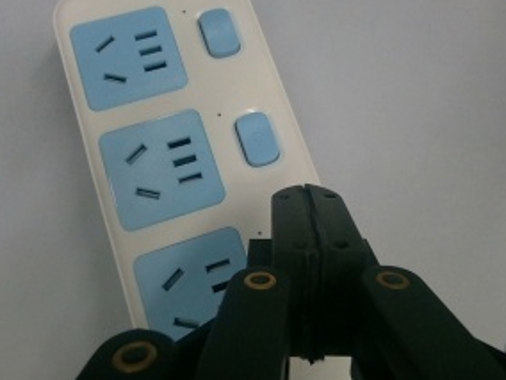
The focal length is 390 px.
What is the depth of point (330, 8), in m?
0.179
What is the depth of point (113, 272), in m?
0.148
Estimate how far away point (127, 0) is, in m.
0.140
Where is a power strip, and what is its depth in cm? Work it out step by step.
Location: (195, 143)
Edges: (93, 174), (294, 119)
Apparent size = sqrt((294 - 93)^2 + (174 - 119)^2) = 208 px
Physical size: about 7.0 cm
Depth = focal length * physical size / apparent size = 390 * 7.0 / 208 = 13.1 cm
